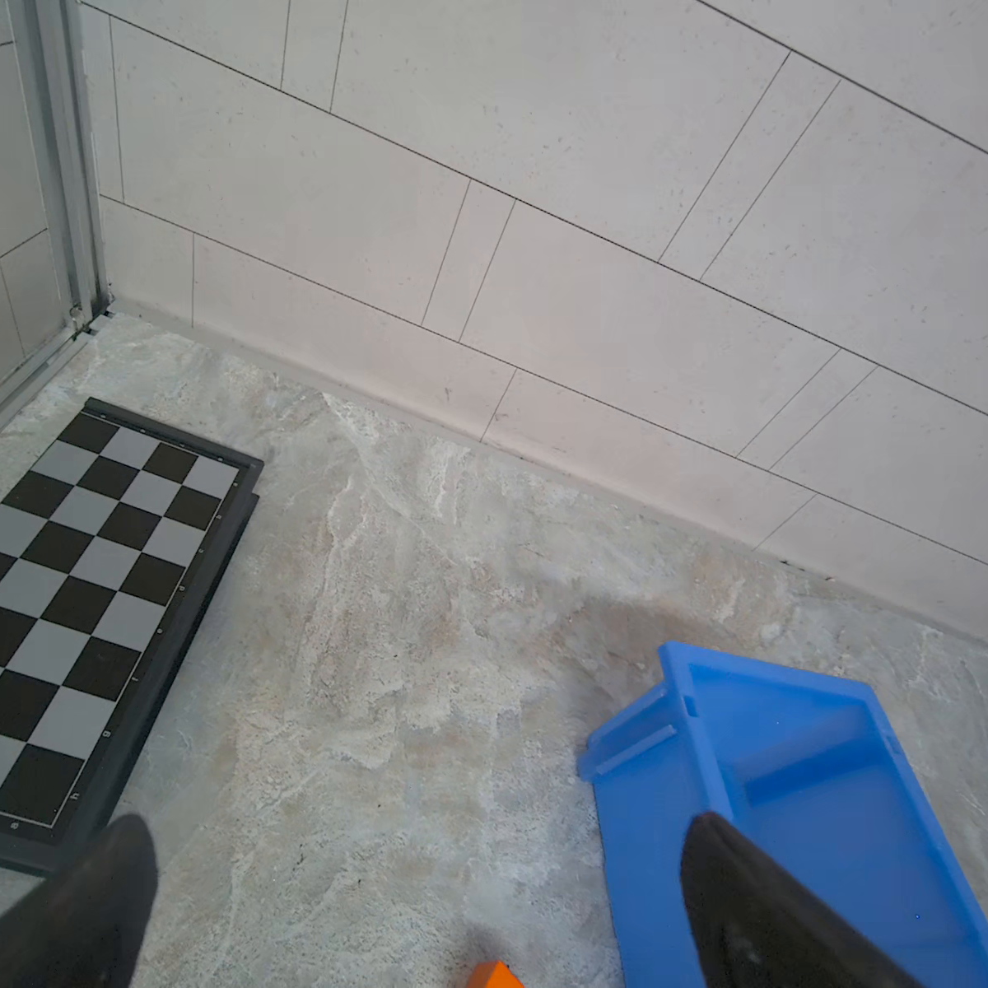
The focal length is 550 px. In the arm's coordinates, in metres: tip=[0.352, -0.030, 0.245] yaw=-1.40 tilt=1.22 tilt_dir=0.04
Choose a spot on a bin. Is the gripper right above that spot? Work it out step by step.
Bin: at (791, 771)
Spot straight below the gripper: (274, 955)
Error right in the picture ≈ 0.322 m
Error up in the picture ≈ 0.097 m
Picture right, in the arm's axes = (cos(yaw), sin(yaw)) = (cos(-1.40), sin(-1.40)) = (0.170, -0.985)
Picture up, in the arm's axes = (-sin(yaw), cos(yaw)) = (0.985, 0.170)
Move = error right × picture right + error up × picture up = 0.322 × (0.170, -0.985) + 0.097 × (0.985, 0.170) = (0.150, -0.301) m
Goal = tip + move = (0.352, -0.030) + (0.150, -0.301) = (0.502, -0.331) m
Length of the move = √(0.150² + (-0.301)²) = 0.336 m
Lined up (within 0.02 m)? 0.336 ≥ 0.02, so no
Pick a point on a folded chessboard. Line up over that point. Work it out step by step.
Folded chessboard: at (39, 598)
Spot straight below the gripper: (274, 955)
Error right in the picture ≈ -0.147 m
Error up in the picture ≈ 0.132 m
Picture right, in the arm's axes = (cos(yaw), sin(yaw)) = (cos(-1.40), sin(-1.40)) = (0.170, -0.985)
Picture up, in the arm's axes = (-sin(yaw), cos(yaw)) = (0.985, 0.170)
Move = error right × picture right + error up × picture up = -0.147 × (0.170, -0.985) + 0.132 × (0.985, 0.170) = (0.105, 0.167) m
Goal = tip + move = (0.352, -0.030) + (0.105, 0.167) = (0.457, 0.137) m
Length of the move = √(0.105² + 0.167²) = 0.197 m
Lined up to begin with (within 0.02 m)? 0.197 ≥ 0.02, so no
